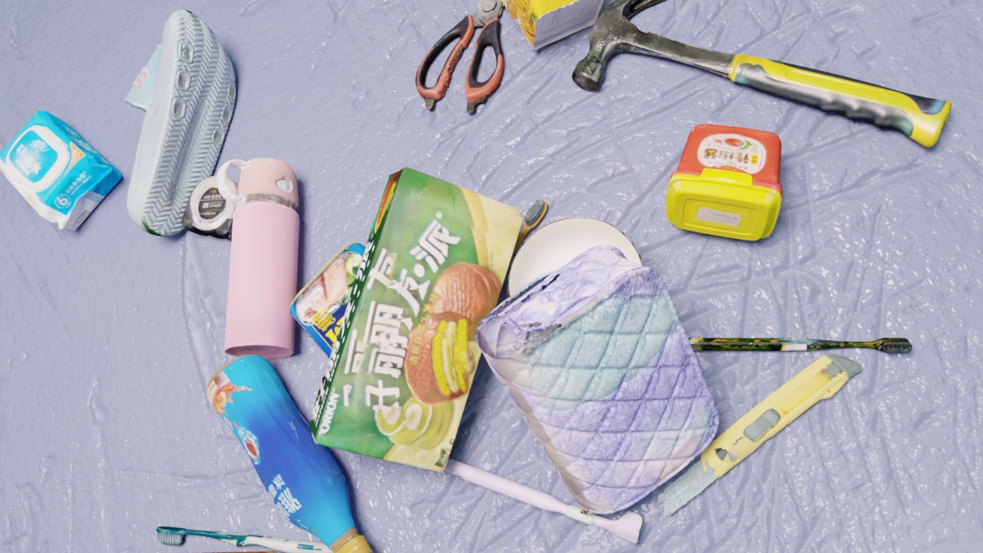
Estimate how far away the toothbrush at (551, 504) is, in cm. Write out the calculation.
Edges: (450, 460), (640, 530)
True size across the view: about 17.3 cm
Size in pixels = sqrt((640 - 450)^2 + (530 - 460)^2) = 202 px
Focal length: about 700 px
Distance = focal length * true size / size in pixels = 700 * 17.3 / 202 = 60.0 cm
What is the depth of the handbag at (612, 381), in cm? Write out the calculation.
Edges: (546, 276), (675, 476)
True size across the view: about 18.0 cm
Size in pixels = sqrt((675 - 546)^2 + (476 - 276)^2) = 238 px
Distance = focal length * true size / size in pixels = 700 * 18.0 / 238 = 52.9 cm
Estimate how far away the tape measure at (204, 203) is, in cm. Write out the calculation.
Edges: (211, 176), (212, 236)
True size across the view: about 6.5 cm
Size in pixels = sqrt((212 - 211)^2 + (236 - 176)^2) = 60 px
Distance = focal length * true size / size in pixels = 700 * 6.5 / 60 = 75.8 cm
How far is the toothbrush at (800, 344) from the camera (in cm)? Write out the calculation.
Edges: (690, 344), (912, 346)
True size across the view: about 18.4 cm
Size in pixels = sqrt((912 - 690)^2 + (346 - 344)^2) = 222 px
Distance = focal length * true size / size in pixels = 700 * 18.4 / 222 = 58.0 cm
